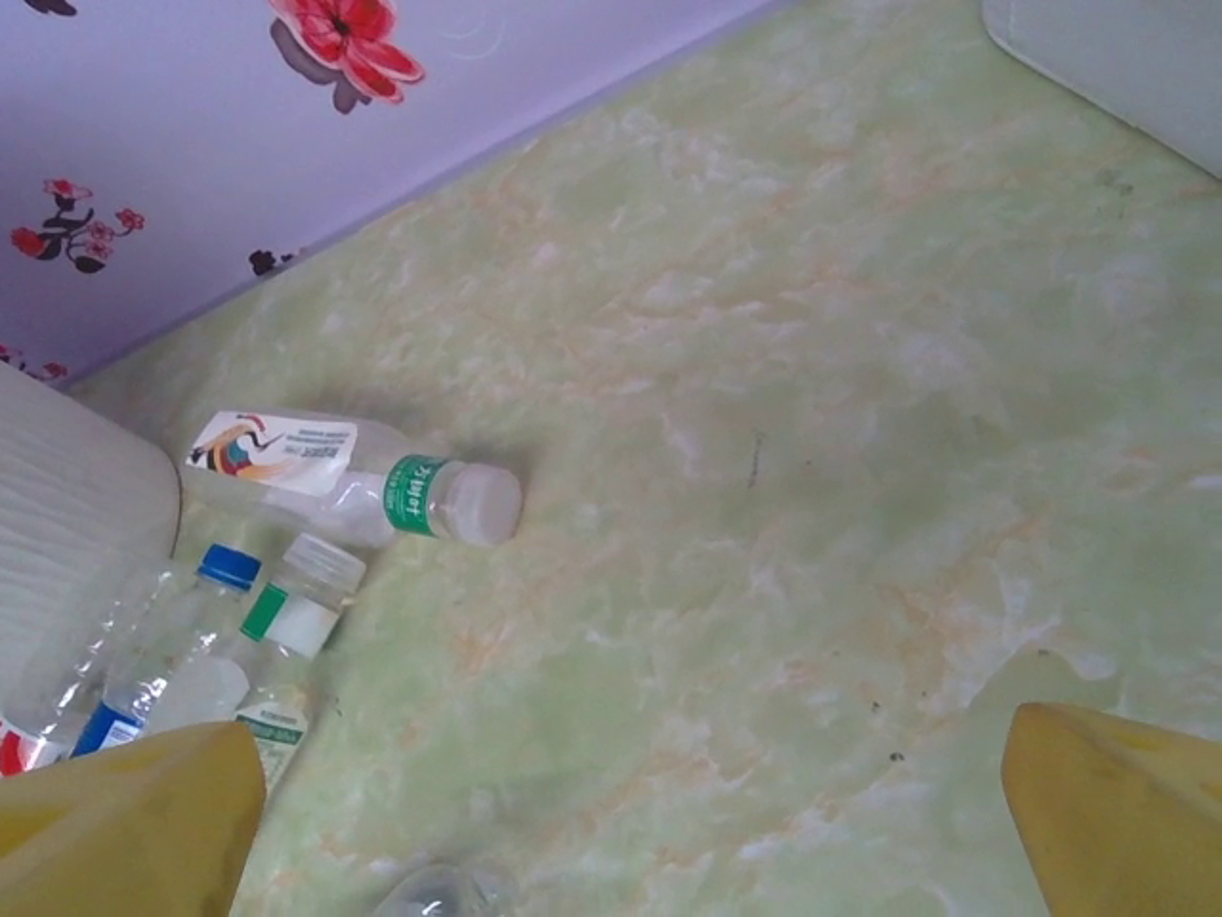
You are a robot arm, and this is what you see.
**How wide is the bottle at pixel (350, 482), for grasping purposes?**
6.8 cm.

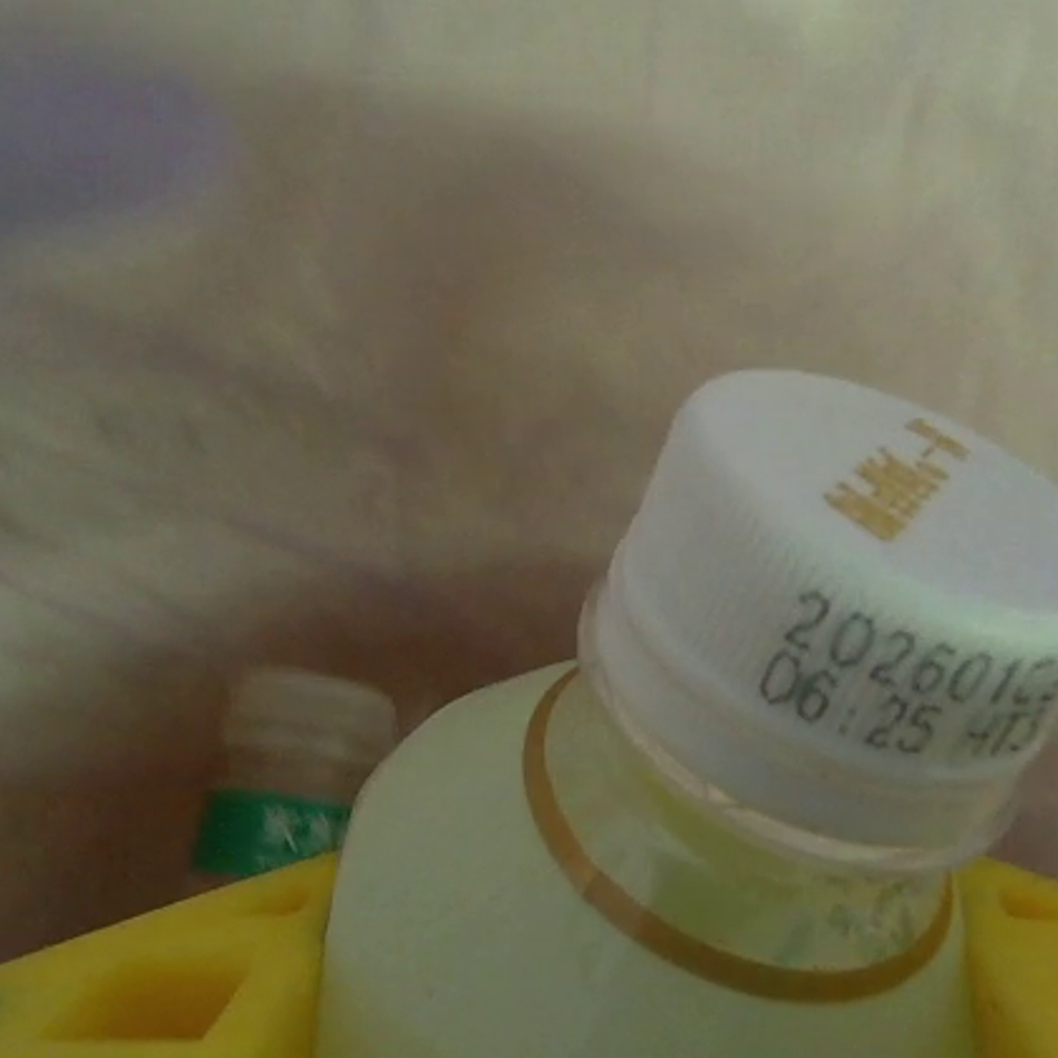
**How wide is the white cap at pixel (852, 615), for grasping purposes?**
3.1 cm.

